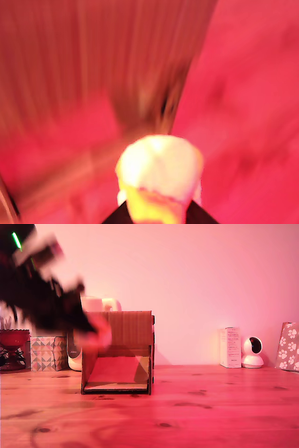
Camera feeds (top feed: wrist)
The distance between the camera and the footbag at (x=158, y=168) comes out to nine centimetres.
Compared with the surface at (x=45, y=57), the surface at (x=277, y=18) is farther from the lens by thirty-six centimetres.
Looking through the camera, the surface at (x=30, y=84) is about fifteen centimetres away.
